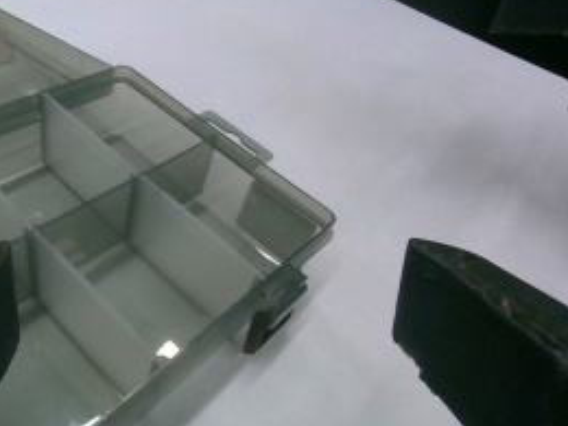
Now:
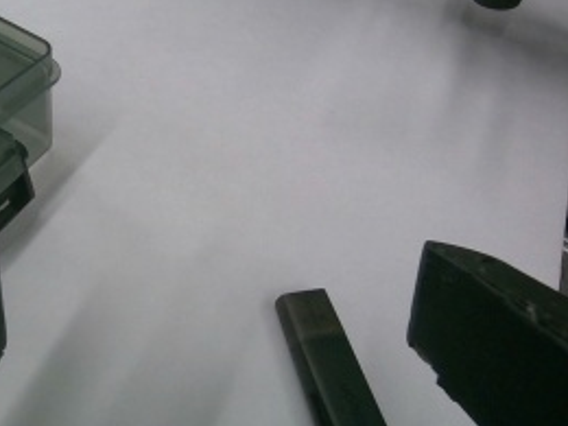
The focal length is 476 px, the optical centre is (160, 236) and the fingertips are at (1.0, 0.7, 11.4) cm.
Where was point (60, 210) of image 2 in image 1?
[301, 331]
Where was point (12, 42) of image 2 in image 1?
[298, 204]
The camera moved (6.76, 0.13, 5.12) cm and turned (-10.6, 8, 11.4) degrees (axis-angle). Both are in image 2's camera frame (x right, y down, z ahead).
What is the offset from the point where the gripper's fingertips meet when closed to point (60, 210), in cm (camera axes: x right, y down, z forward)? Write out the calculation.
In image 1: (301, 331)
Lens distortion: small
With the camera's turn undone = (301, 331) rotated by (10.6, -8, -11.4) degrees = (236, 219)
Shift in x = 236 - 60 = 176 px
Pixels from centre = 236 - 160 = 76 px
Depth = (focal length * move right - pixels from centre * move ahead) / shift = (476 * 6.76 - 76 * 5.12) / 176 = (3217.76 - 389.12) / 176 = 2828.64 / 176 = 16.1 cm
Right of the camera = (x - centre x) * depth / focal length = (60 - 160) * 16.1 / 476 = -3.4 cm
Down from the camera = (y - centre y) * depth / focal length = (210 - 236) * 16.1 / 476 = -0.9 cm
From the fingertips = (right, down, depth) - fingertips = (-3.4, -0.9, 16.1) - (1.0, 0.7, 11.4) = (-4.4, -1.6, 4.7) cm
Would the fingertips close on that exact spot? no
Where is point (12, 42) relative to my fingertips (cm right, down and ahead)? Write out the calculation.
In image 1: (298, 204)
Lens distortion: small
With the camera's turn undone = (298, 204) rotated by (10.6, -8, -11.4) degrees = (214, 95)
Shift in x = 214 - 12 = 202 px
Pixels from centre = 214 - 160 = 54 px
Depth = (focal length * move right - pixels from centre * move ahead) / shift = (476 * 6.76 - 54 * 5.12) / 202 = (3217.76 - 276.48) / 202 = 2941.28 / 202 = 14.6 cm
Right of the camera = (x - centre x) * depth / focal length = (12 - 160) * 14.6 / 476 = -4.5 cm
Down from the camera = (y - centre y) * depth / focal length = (42 - 236) * 14.6 / 476 = -6.0 cm
From the fingertips = (right, down, depth) - fingertips = (-4.5, -6.0, 14.6) - (1.0, 0.7, 11.4) = (-5.5, -6.7, 3.2) cm
Would the fingertips close on that exact spot? no
